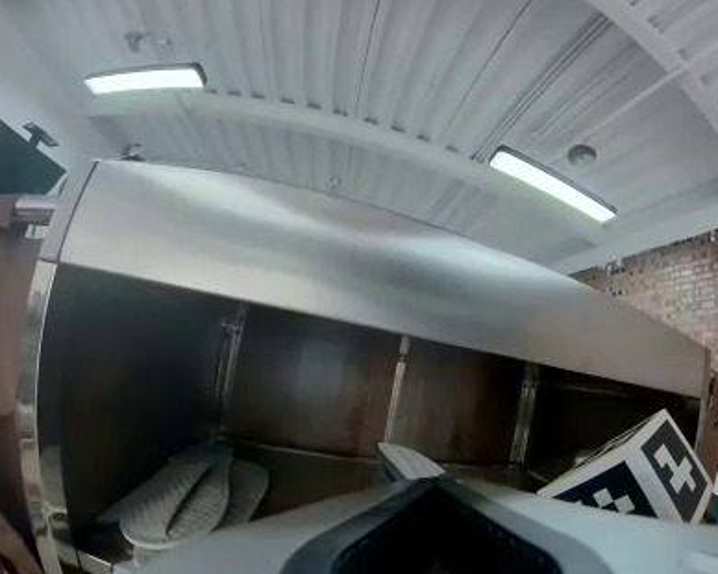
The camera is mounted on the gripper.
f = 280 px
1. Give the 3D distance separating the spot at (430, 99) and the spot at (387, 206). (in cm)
172.6 centimetres.
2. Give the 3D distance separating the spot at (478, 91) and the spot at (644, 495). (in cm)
232.5 centimetres.
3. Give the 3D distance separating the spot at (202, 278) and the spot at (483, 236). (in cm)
390.8 centimetres.
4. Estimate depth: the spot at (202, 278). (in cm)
16.7 centimetres.
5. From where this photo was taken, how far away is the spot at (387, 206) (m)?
3.608 metres.
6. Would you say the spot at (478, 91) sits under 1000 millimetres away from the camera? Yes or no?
No.
